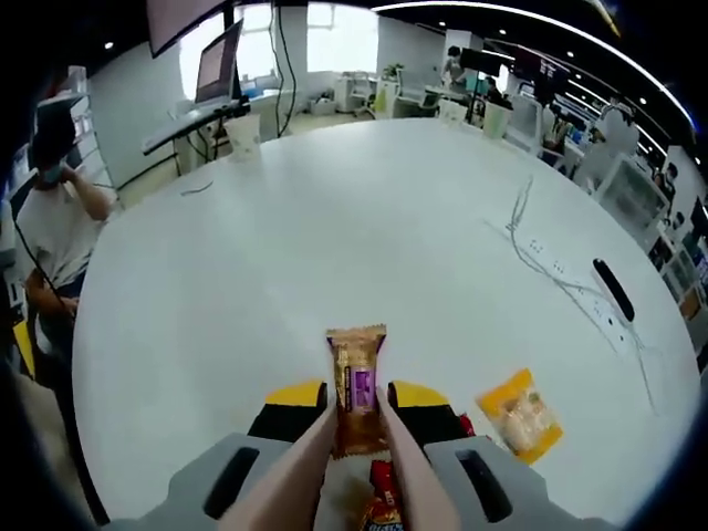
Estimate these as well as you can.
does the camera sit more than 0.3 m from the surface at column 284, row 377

no

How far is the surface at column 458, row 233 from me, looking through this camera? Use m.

0.240

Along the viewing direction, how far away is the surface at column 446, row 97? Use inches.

96.3

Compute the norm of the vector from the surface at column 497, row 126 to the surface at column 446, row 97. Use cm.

295.5

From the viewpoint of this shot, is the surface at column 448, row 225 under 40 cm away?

yes

